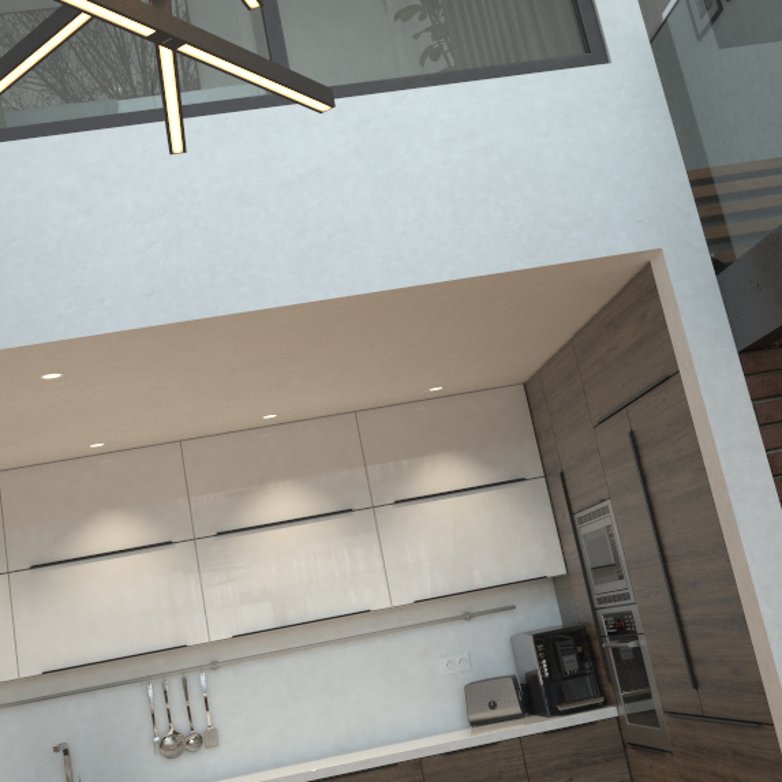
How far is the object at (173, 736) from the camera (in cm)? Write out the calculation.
Edges: (162, 680), (178, 757)
Real size: about 37.2 cm
Apparent size = sqrt((178 - 162)^2 + (757 - 680)^2) = 79 px
Focal length: about 1210 px
Distance = focal length * real size / apparent size = 1210 * 37.2 / 79 = 569.8 cm
